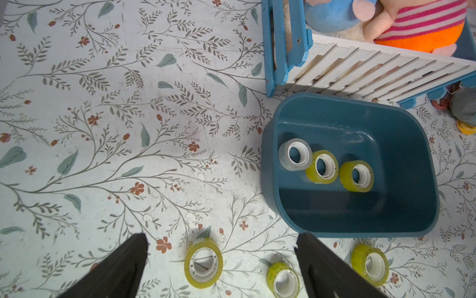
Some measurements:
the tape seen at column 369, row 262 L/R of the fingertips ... right
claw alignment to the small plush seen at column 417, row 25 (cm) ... 27 to the right, 13 up
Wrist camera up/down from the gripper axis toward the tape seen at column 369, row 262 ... down
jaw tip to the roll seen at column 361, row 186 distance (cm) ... 27
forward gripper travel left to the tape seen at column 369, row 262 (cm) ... 9
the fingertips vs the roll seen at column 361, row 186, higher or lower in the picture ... lower
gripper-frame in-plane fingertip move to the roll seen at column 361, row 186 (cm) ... 21 to the right, 8 down
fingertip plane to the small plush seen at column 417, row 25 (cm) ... 22
